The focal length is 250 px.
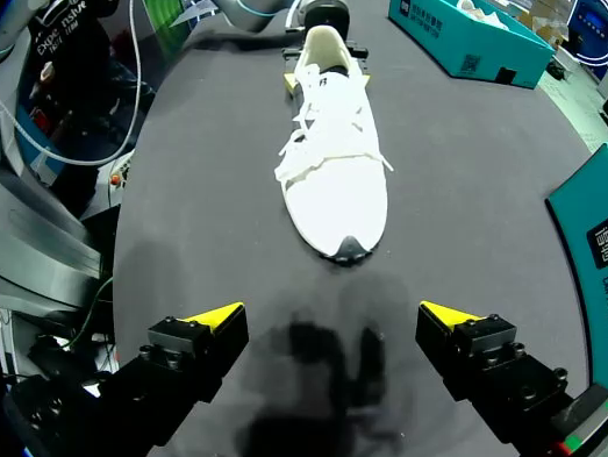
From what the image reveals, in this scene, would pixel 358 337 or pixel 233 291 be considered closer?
pixel 358 337

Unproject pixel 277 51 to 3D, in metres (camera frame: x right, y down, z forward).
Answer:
(-0.069, -0.377, 0.430)

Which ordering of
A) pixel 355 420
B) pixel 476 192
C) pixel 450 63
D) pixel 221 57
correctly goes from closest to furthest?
pixel 355 420 < pixel 476 192 < pixel 450 63 < pixel 221 57

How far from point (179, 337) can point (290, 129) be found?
306 millimetres

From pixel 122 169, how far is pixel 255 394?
748 mm

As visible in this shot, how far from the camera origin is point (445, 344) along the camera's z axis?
7.8 centimetres

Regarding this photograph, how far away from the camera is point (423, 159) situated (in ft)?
0.919

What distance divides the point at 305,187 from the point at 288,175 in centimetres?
1.9

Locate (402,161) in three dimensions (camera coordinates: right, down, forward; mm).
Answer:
(122, -85, 283)

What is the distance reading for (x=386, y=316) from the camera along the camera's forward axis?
8.46 inches

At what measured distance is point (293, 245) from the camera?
25.4cm

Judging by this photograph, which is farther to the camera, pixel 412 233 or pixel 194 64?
pixel 194 64

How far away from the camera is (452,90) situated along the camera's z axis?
13.22 inches

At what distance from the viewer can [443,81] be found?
0.347 meters

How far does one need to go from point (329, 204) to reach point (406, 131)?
0.189 meters

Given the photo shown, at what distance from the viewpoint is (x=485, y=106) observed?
0.315 metres

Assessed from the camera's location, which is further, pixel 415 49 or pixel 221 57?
pixel 221 57

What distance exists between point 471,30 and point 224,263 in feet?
1.723

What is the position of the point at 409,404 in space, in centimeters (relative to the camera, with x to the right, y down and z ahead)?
(9.5, 17.1, 17.6)

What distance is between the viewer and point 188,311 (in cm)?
23.7

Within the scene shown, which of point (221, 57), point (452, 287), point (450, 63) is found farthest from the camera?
point (221, 57)

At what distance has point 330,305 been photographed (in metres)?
0.226

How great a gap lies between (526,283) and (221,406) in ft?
1.205
